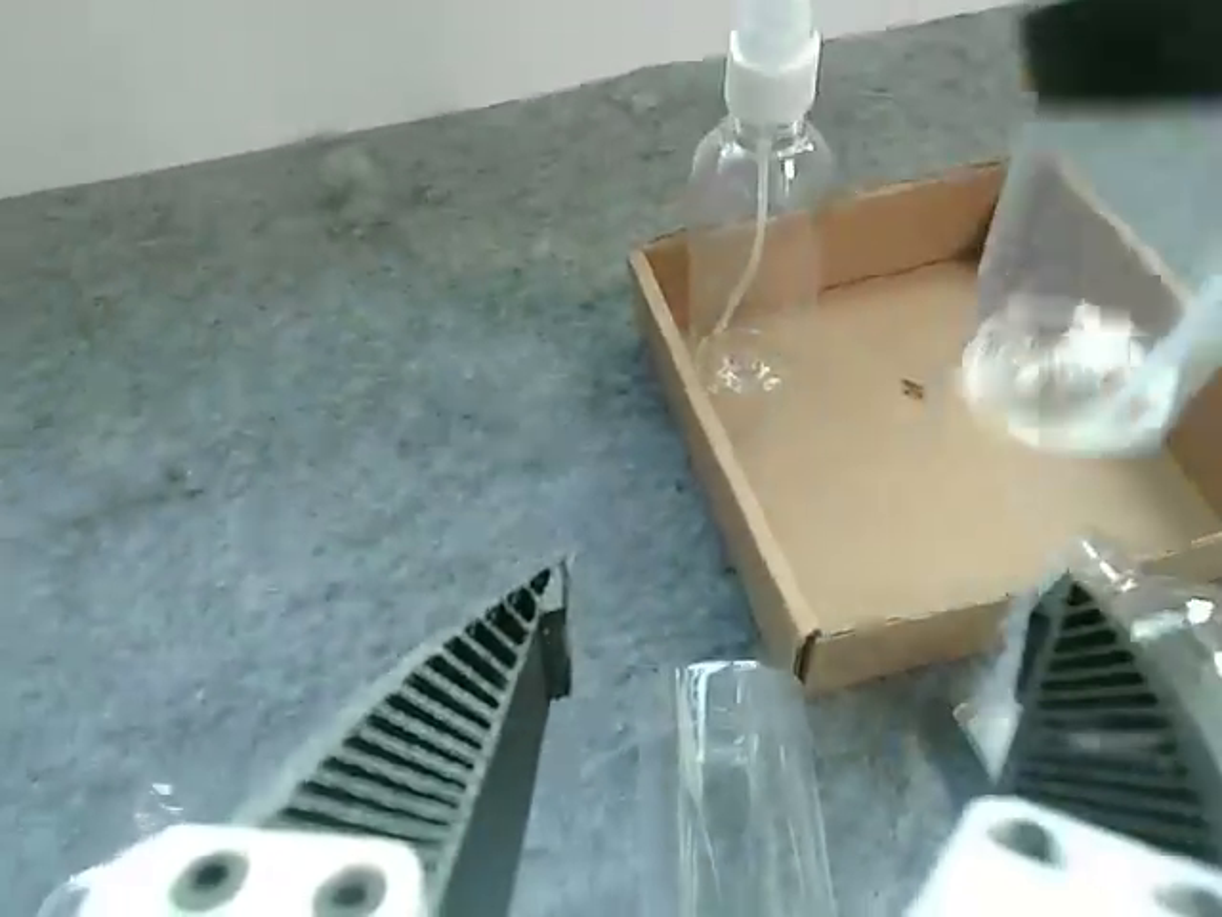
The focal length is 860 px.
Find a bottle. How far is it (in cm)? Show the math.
Location: (760, 167)
Endpoints: (688, 187), (818, 205)
Apparent size = sqrt((818 - 688)^2 + (205 - 187)^2) = 131 px
Real size: about 3.6 cm
Depth = focal length * real size / apparent size = 860 * 3.6 / 131 = 23.6 cm
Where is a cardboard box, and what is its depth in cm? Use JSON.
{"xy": [884, 524], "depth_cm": 26.3}
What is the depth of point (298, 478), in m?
0.290
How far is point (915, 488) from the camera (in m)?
0.270
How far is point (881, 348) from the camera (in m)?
0.306
